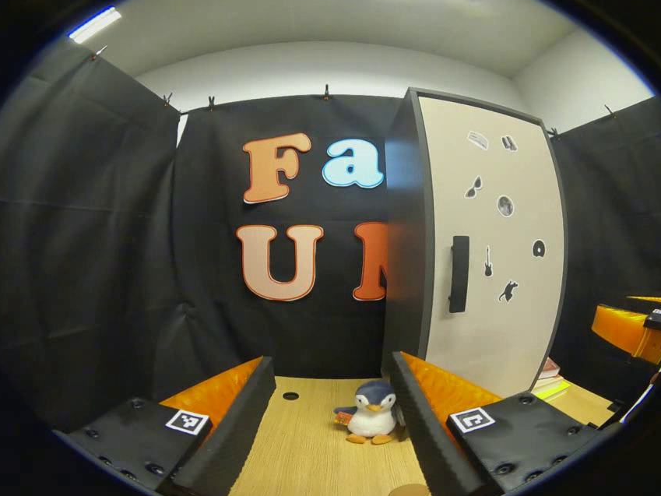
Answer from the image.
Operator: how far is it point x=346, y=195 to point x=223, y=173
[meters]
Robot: 0.53 m.
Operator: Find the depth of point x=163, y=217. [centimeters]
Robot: 84 cm.
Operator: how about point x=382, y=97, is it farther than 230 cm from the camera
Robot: No.
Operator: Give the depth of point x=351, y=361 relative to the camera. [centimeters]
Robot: 92 cm.
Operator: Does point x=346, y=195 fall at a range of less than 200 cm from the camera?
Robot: Yes.
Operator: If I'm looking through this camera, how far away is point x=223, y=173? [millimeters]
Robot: 942 mm.
